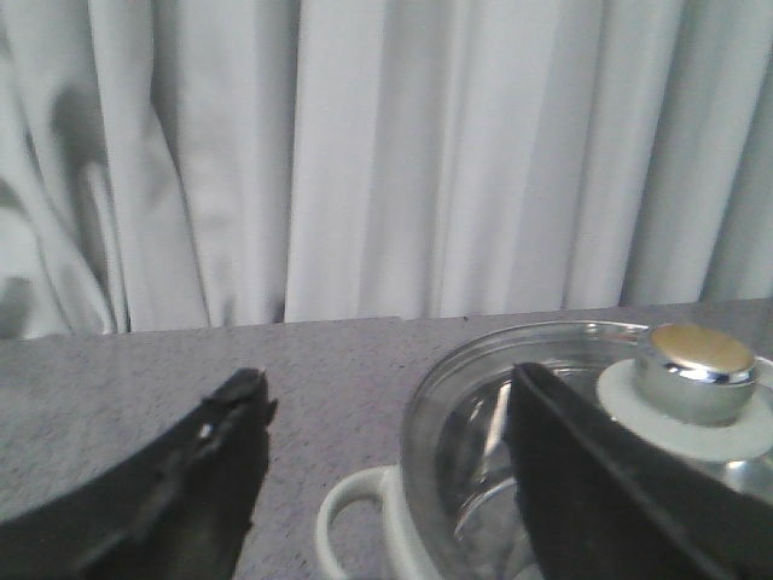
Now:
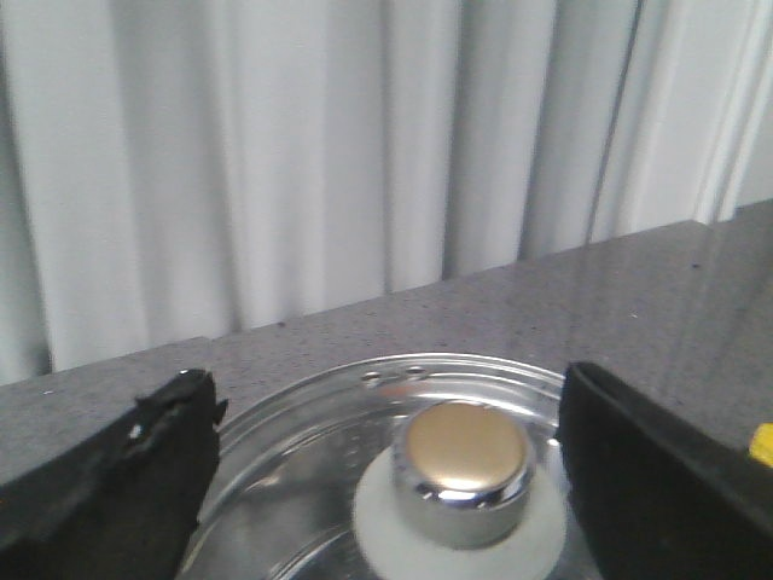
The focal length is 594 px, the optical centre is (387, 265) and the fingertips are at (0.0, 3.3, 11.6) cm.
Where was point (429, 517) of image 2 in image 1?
[669, 391]
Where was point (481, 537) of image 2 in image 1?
[708, 414]
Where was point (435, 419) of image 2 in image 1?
[675, 332]
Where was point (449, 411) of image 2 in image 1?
[685, 330]
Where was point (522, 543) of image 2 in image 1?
[740, 431]
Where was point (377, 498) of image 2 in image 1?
[617, 385]
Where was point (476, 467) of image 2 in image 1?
[710, 361]
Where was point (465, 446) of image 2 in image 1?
[700, 349]
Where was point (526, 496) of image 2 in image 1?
[748, 394]
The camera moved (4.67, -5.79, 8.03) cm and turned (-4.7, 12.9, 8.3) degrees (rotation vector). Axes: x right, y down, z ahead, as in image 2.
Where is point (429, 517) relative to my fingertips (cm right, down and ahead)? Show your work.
Match in image 1: (669, 391)
Lens distortion: small
Corrected for the turn = (669, 391) rotated by (4.7, -12.9, -8.3) degrees = (527, 304)
Shift in y = 304 - 517 = -213 px
Pixels from centre = 304 - 265 = 39 px
Depth = (focal length · move down - pixels from centre · move ahead) / shift = (594 · (-5.79) - 39 · 8.03) / (-213) = (-3439.26 - 313.17) / (-213) = -3752.43 / (-213) = 17.6 cm
Right of the camera = (x - centre x) · depth / focal length = (429 - 387) · 17.6 / 594 = 1.2 cm
Down from the camera = (y - centre y) · depth / focal length = (517 - 265) · 17.6 / 594 = 7.5 cm
From the fingertips = (right, down, depth) - fingertips = (1.2, 7.5, 17.6) - (0.0, 3.3, 11.6) = (1.2, 4.2, 6.0) cm
Between the fingers? no
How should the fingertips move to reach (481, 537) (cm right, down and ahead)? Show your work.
Match in image 1: (708, 414)
Lens distortion: small
Corrected for the turn = (708, 414) rotated by (4.7, -12.9, -8.3) degrees = (561, 319)
Shift in y = 319 - 537 = -218 px
Pixels from centre = 319 - 265 = 54 px
Depth = (focal length · move down - pixels from centre · move ahead) / shift = (594 · (-5.79) - 54 · 8.03) / (-218) = (-3439.26 - 433.62) / (-218) = -3872.88 / (-218) = 17.8 cm
Right of the camera = (x - centre x) · depth / focal length = (481 - 387) · 17.8 / 594 = 2.8 cm
Down from the camera = (y - centre y) · depth / focal length = (537 - 265) · 17.8 / 594 = 8.2 cm
From the fingertips = (right, down, depth) - fingertips = (2.8, 8.2, 17.8) - (0.0, 3.3, 11.6) = (2.8, 4.9, 6.2) cm
Between the fingers? no
